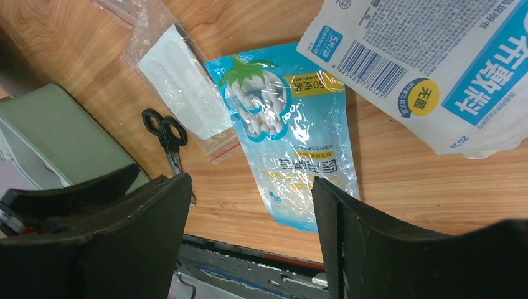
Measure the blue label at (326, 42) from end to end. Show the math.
Actual span ~ 1.4 cm
Edge pixels: (318, 56), (334, 30)
Span in the image = sqrt((334 - 318)**2 + (56 - 30)**2) = 31 px
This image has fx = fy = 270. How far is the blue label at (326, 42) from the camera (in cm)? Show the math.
Depth = focal length * actual span / span in the image = 270 * 1.4 / 31 = 12.2 cm
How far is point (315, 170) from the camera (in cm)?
18.9
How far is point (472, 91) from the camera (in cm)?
11.0
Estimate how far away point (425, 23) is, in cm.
10.5
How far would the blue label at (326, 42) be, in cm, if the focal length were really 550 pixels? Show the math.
Depth = focal length * actual span / span in the image = 550 * 1.4 / 31 = 24.8 cm
